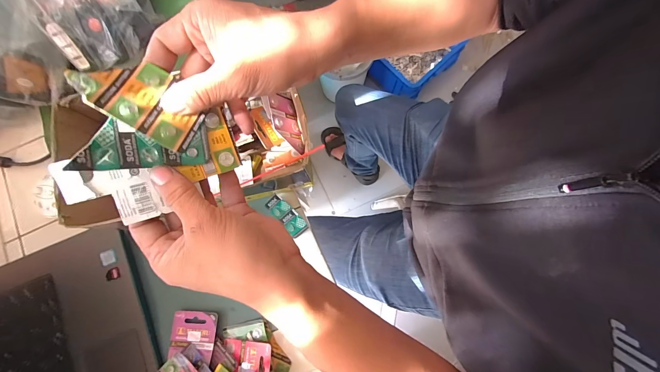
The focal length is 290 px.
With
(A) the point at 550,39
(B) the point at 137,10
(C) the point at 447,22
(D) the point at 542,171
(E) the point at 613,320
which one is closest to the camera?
(E) the point at 613,320

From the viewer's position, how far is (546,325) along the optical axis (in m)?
0.188

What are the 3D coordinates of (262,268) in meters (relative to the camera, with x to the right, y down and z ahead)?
(-0.043, 0.053, 0.188)

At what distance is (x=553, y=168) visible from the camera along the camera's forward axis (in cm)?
17.6

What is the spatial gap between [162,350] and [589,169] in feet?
1.350

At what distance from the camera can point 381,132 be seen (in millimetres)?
610

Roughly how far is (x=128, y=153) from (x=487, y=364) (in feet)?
0.986

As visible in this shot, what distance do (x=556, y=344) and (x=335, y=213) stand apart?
0.906 meters

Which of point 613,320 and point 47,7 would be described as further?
point 47,7

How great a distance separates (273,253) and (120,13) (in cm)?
36.4

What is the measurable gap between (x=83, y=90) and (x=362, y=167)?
0.835 meters

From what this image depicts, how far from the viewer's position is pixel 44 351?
328mm

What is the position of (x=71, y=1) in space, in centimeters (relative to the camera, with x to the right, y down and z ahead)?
(-29.2, -20.9, 33.0)

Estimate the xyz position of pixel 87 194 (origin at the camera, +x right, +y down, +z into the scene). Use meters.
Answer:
(-0.160, 0.005, 0.193)

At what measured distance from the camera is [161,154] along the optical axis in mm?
210

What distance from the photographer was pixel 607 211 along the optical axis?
0.145m

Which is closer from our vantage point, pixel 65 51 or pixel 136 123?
pixel 136 123

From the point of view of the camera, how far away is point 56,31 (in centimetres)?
33.5

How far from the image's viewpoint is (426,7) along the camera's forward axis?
0.807 feet

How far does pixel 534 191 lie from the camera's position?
18.8 centimetres

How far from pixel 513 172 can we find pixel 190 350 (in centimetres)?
36.2

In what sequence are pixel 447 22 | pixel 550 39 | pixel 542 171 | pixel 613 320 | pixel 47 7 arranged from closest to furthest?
pixel 613 320 → pixel 542 171 → pixel 550 39 → pixel 447 22 → pixel 47 7

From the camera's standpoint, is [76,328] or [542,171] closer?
[542,171]
